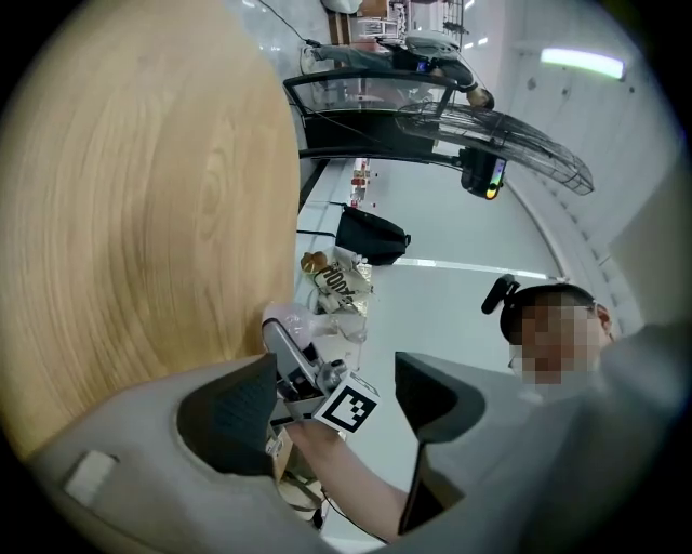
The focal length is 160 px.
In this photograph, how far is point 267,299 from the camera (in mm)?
271

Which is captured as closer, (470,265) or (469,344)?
(469,344)

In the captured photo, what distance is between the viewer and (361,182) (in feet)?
4.682

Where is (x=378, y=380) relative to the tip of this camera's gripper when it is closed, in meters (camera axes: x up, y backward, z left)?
(-0.513, -0.662, -0.178)

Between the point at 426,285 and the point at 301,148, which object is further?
the point at 301,148

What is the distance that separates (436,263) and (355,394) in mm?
1168

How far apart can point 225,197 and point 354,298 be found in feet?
2.599

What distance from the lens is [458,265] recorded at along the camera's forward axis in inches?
42.25

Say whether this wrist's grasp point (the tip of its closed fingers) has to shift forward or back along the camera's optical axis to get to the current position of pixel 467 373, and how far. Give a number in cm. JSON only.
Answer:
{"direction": "back", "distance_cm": 5.7}

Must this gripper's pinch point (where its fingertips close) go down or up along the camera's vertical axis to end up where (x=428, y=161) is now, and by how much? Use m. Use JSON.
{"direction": "up", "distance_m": 0.493}

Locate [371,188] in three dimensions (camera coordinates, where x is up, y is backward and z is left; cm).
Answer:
(94.7, -166.3, -30.0)

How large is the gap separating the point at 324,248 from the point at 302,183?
847mm

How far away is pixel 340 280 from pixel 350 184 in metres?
1.053

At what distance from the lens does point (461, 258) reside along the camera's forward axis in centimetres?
110.2

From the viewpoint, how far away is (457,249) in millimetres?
1145

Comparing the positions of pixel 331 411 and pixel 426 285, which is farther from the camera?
pixel 426 285

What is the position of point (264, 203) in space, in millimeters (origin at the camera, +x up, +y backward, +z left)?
(112, -232, 127)

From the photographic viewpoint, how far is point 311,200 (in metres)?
1.238

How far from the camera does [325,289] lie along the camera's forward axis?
2.671 feet

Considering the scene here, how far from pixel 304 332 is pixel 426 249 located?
1.215 metres

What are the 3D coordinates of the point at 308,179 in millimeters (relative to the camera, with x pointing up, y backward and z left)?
(946, -1459, 351)

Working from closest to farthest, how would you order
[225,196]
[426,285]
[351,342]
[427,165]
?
[225,196]
[351,342]
[426,285]
[427,165]

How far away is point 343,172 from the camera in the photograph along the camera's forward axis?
145.2cm

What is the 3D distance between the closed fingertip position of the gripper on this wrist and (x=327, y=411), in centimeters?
13.8

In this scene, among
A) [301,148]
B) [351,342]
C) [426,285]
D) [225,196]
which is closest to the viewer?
[225,196]

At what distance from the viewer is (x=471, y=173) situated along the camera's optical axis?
0.470 metres

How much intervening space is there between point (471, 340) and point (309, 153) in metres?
1.313
